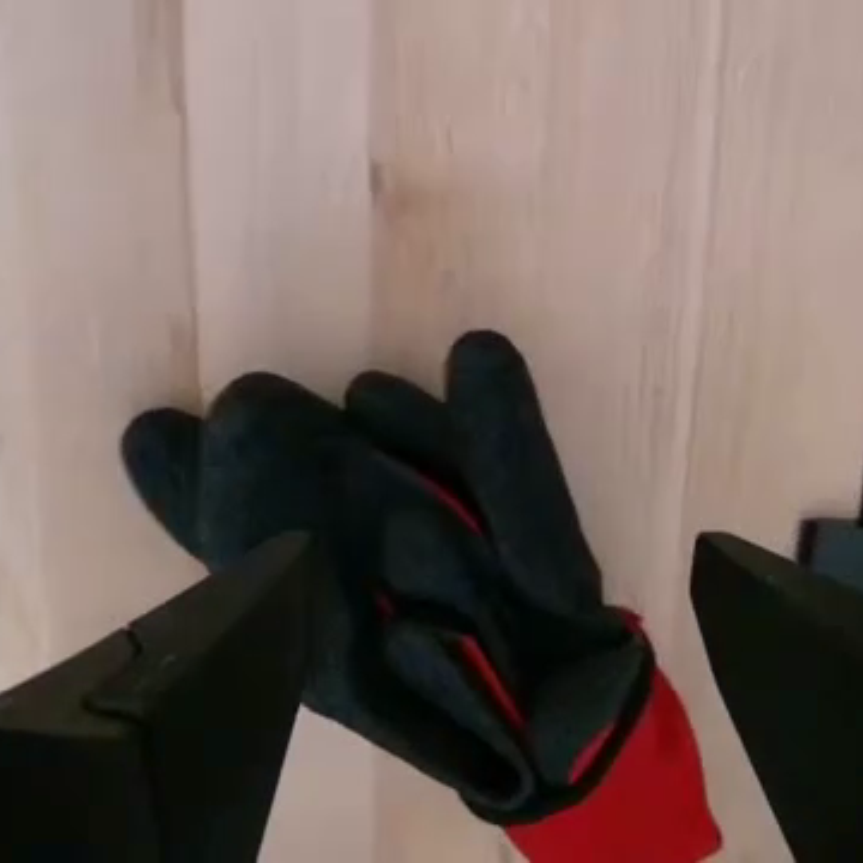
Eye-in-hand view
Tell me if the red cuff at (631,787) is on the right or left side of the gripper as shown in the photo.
right
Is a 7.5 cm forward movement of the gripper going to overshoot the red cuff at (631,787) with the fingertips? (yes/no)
yes
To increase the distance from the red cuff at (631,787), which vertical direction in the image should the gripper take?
up
